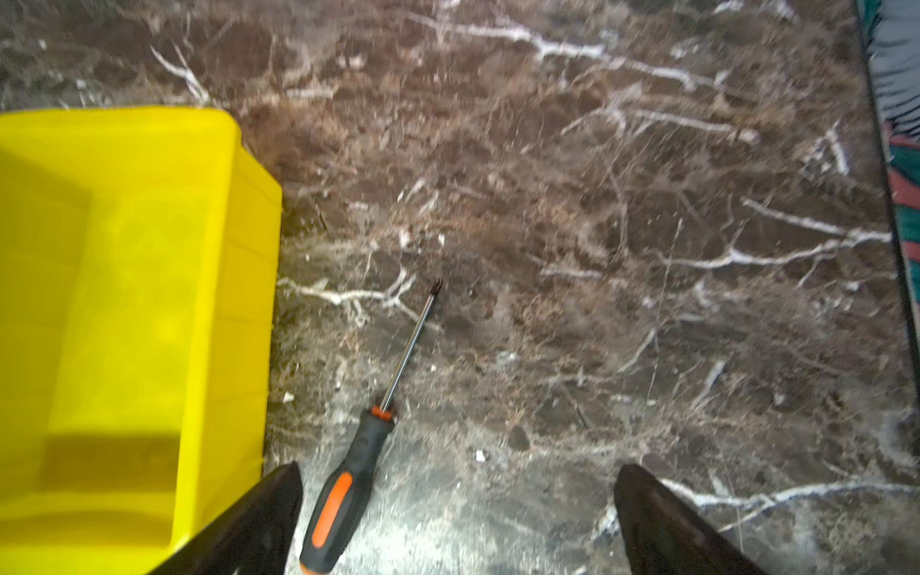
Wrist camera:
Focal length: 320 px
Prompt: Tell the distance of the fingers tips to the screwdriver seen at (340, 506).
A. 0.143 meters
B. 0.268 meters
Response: A

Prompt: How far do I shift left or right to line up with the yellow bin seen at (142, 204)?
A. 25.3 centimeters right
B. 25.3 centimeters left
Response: B

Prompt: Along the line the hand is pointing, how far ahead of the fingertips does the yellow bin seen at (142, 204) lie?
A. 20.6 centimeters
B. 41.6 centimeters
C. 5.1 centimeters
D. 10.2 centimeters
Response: A

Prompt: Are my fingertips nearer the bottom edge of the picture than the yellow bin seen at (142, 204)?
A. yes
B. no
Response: A

